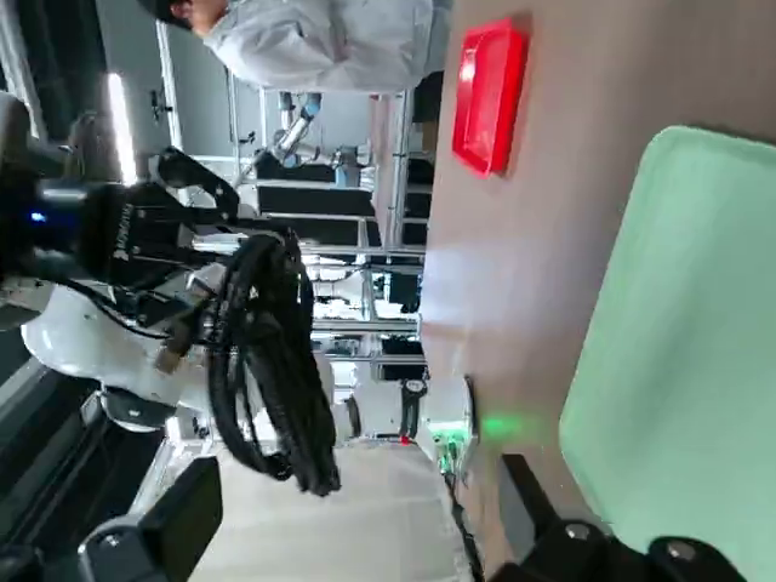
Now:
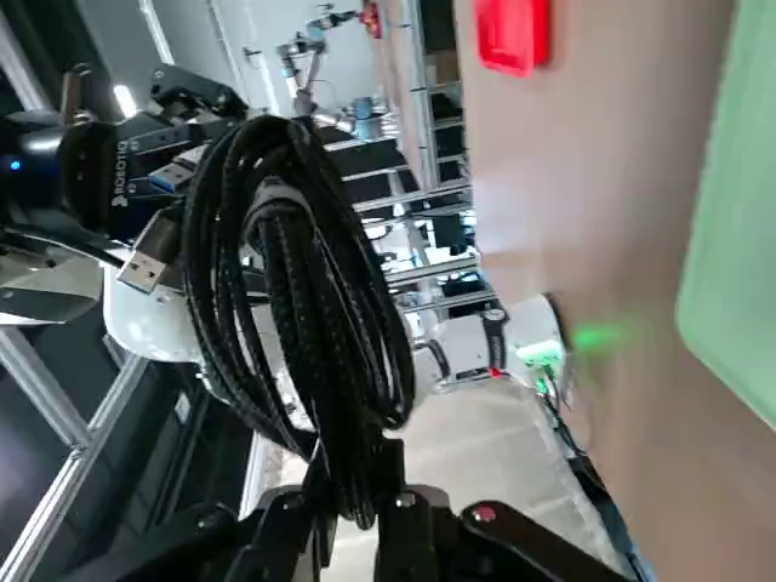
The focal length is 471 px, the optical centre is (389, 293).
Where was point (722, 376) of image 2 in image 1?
[584, 489]
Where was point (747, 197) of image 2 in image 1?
[622, 337]
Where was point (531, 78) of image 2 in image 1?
[488, 180]
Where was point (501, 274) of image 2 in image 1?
[434, 345]
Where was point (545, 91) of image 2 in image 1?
[497, 195]
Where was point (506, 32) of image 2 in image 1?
[476, 135]
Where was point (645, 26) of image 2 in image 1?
[575, 171]
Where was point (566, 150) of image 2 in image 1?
[504, 252]
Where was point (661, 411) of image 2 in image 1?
hidden
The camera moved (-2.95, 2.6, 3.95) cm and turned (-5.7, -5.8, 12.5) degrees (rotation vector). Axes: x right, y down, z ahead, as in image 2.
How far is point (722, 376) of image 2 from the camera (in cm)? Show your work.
Match in image 1: (584, 489)
Lens distortion: small
Without the rotation = (584, 489) rotated by (5.7, 5.8, -12.5) degrees = (669, 393)
Shift in x = 669 − 722 = -53 px
Pixels from centre = 669 − 389 = 280 px
Depth = (focal length × move right − pixels from centre × move ahead) ÷ shift = (471 × (-2.95) − 280 × 3.95) ÷ (-53) = (-1389.45 − 1106) ÷ (-53) = -2495.45 ÷ (-53) = 47.1 cm
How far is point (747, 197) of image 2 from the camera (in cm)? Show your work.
Match in image 1: (622, 337)
Lens distortion: small
Without the rotation = (622, 337) rotated by (5.7, 5.8, -12.5) degrees = (684, 232)
Shift in x = 684 − 747 = -63 px
Pixels from centre = 684 − 389 = 295 px
Depth = (focal length × move right − pixels from centre × move ahead) ÷ shift = (471 × (-2.95) − 295 × 3.95) ÷ (-63) = (-1389.45 − 1165.25) ÷ (-63) = -2554.7 ÷ (-63) = 40.6 cm
